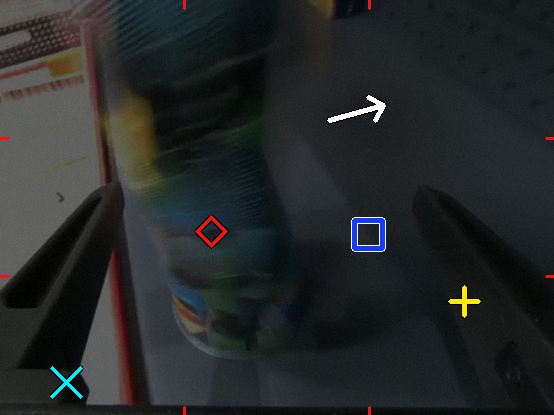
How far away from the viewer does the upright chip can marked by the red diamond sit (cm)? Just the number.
11.2
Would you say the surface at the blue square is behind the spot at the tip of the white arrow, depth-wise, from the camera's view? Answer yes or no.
No.
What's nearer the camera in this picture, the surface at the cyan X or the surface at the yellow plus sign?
surface at the cyan X
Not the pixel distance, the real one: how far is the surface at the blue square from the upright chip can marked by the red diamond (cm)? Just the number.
15.1
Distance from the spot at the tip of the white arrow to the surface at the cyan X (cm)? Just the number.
32.1
